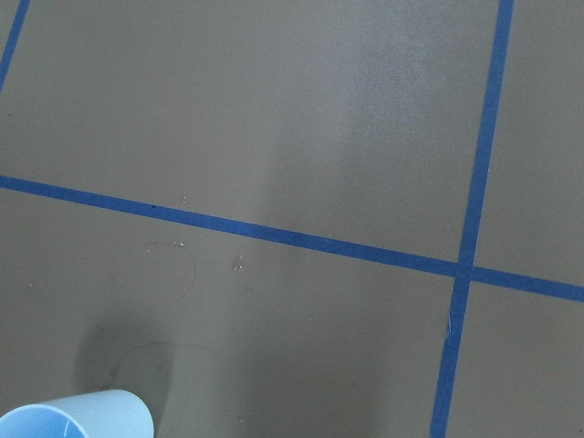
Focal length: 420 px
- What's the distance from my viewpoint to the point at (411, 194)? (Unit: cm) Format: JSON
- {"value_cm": 29.4}
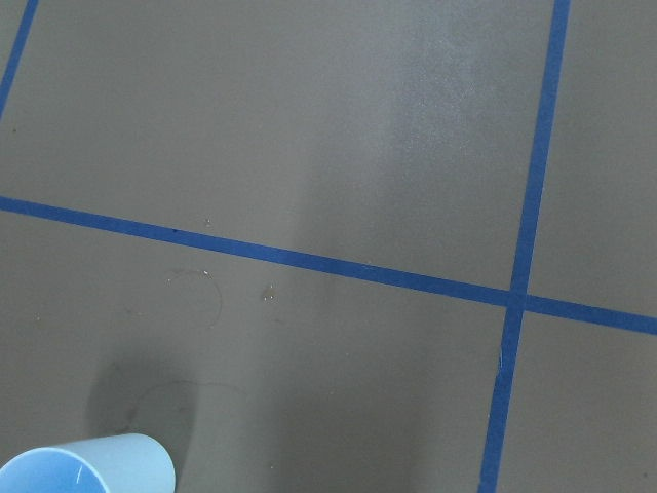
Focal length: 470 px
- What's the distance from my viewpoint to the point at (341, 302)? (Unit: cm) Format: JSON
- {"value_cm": 30.4}
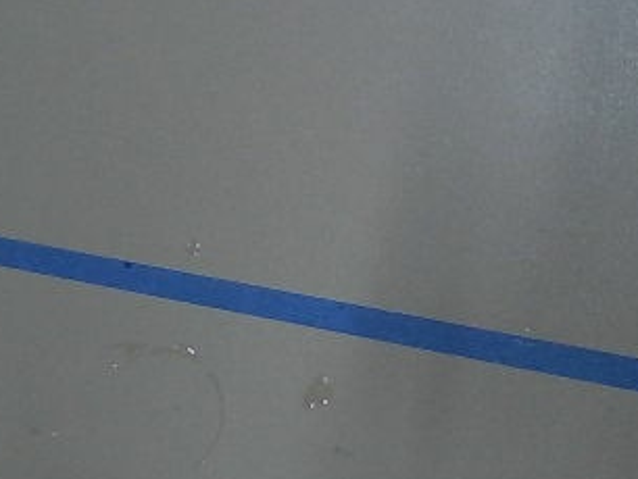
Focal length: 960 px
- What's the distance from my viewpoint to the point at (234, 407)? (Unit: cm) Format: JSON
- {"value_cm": 31.4}
